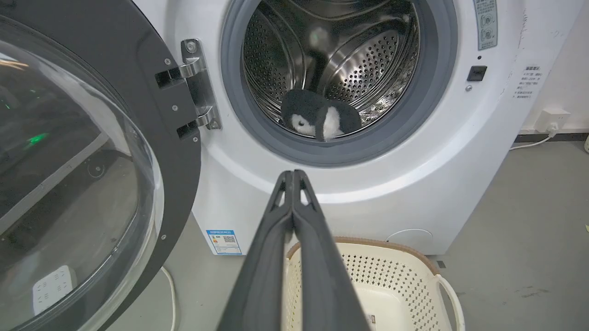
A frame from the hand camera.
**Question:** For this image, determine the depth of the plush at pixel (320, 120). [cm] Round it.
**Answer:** 49 centimetres

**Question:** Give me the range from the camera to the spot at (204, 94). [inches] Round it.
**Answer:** 14 inches

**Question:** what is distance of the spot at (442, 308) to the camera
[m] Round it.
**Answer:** 0.38 metres

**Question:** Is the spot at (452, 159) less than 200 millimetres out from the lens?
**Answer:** nope

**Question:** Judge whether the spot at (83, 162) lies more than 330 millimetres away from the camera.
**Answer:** nope

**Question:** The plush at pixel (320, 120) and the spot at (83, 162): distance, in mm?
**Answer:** 395 millimetres

